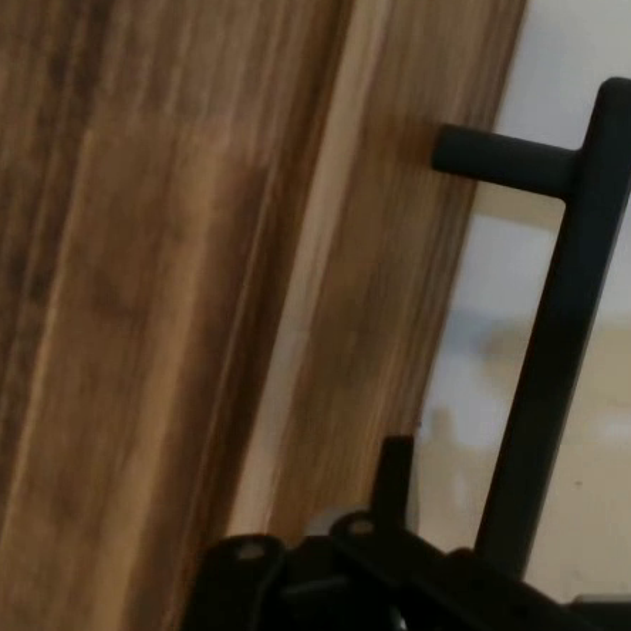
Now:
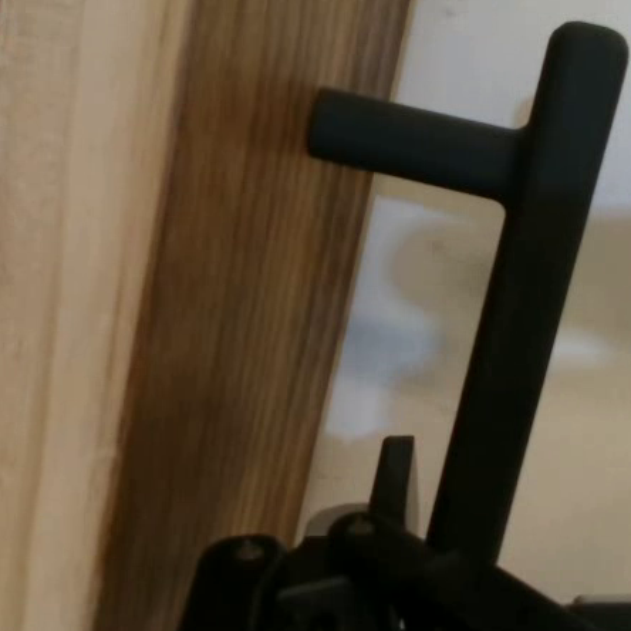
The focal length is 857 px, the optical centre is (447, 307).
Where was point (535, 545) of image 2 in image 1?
out of view
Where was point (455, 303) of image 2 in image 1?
out of view
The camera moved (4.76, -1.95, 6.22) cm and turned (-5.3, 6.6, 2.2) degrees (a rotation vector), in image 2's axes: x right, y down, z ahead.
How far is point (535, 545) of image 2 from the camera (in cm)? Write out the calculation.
In image 1: out of view, so can't triangulate
Depth ≈ 24.0 cm
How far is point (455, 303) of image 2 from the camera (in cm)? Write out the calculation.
In image 1: out of view, so can't triangulate
Depth ≈ 23.8 cm
